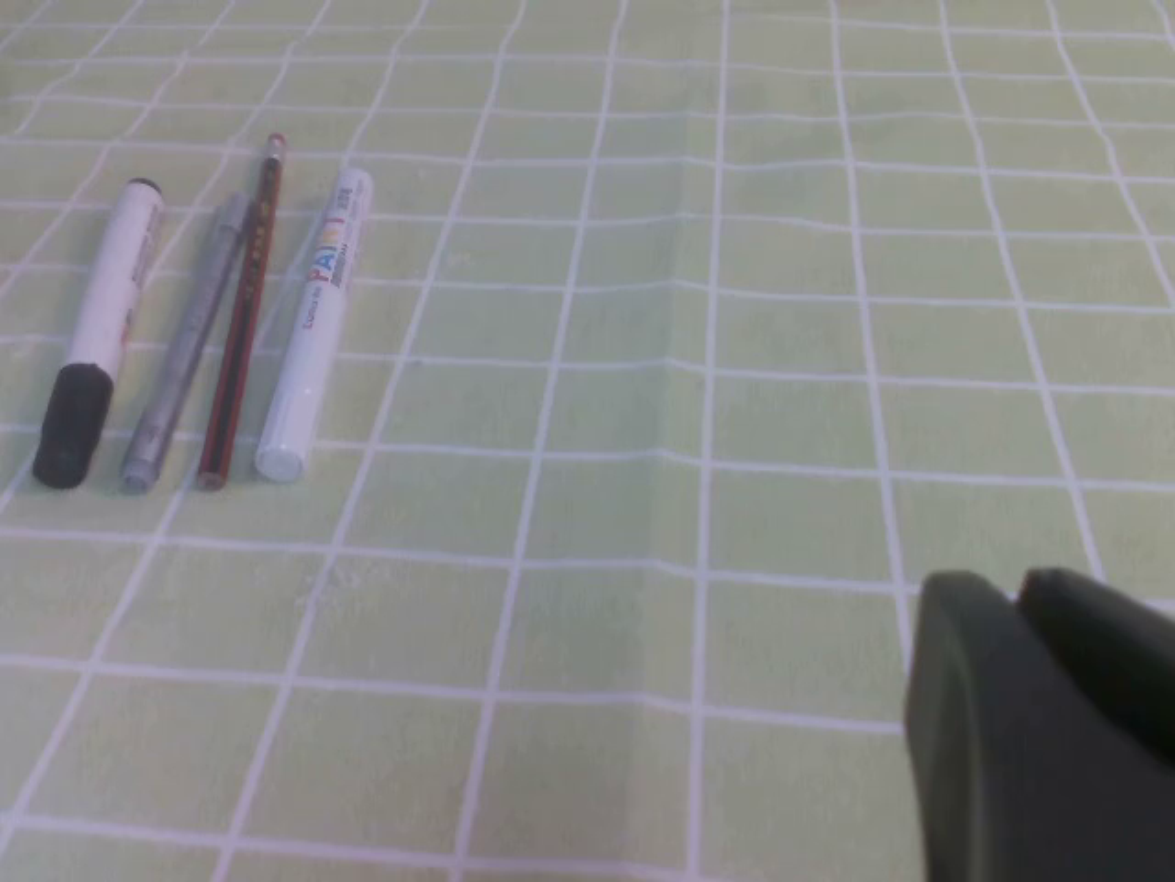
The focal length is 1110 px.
With x growing to the right, is centre_x minus the white paint pen at (287, 436)'s x greater than zero?
Answer:
Yes
With the camera held level facing north, which way from centre lies the black cap at (83, 386), east or west?
Answer:
West
